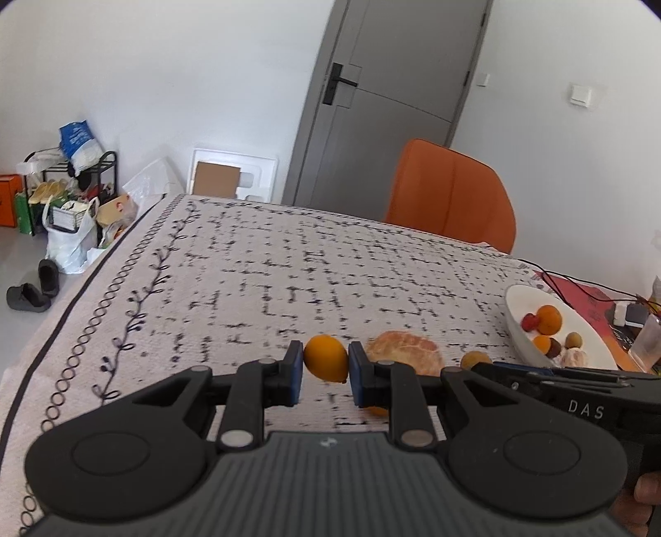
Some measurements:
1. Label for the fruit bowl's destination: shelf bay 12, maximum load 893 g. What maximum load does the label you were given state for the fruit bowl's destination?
The label states a maximum load of 893 g.
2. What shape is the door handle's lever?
A straight, narrow bar
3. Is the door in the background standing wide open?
No, it's closed.
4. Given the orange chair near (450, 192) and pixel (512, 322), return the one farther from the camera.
orange chair near (450, 192)
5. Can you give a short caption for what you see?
A black gripper reaches over a patterned tablecloth with small fruit on it, in a room with a grey door.
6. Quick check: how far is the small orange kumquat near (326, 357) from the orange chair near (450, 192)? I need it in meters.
0.804
